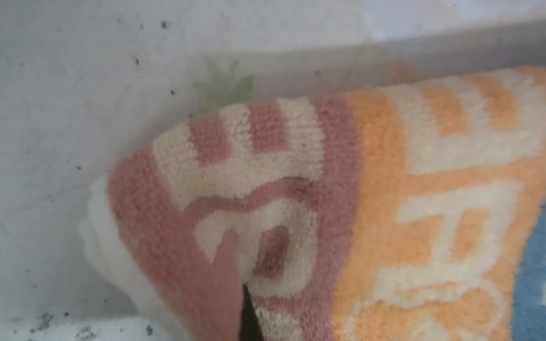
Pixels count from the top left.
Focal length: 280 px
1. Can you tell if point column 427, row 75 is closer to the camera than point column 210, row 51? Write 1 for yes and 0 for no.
0
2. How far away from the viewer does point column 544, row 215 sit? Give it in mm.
105mm
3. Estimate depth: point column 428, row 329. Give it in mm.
111mm
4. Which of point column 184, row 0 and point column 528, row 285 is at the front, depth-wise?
point column 184, row 0
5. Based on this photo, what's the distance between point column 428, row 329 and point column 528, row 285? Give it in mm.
37mm
